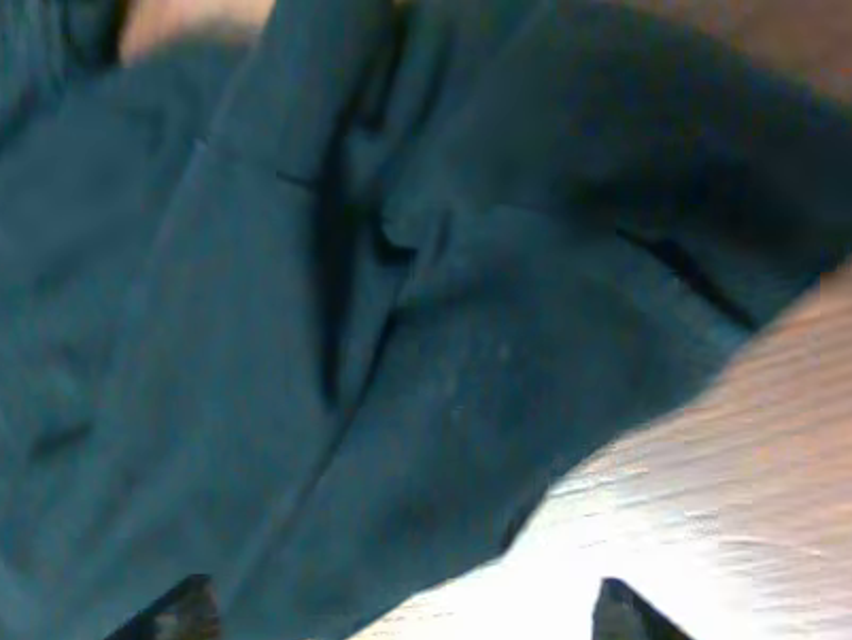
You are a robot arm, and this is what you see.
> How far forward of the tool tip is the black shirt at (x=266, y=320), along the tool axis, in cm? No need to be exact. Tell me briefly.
About 13 cm along the axis.
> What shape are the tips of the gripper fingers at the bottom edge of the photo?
pointed, roughly triangular
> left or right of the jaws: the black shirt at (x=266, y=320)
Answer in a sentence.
That's left.
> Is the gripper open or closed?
it is open
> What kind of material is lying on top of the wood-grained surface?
fabric
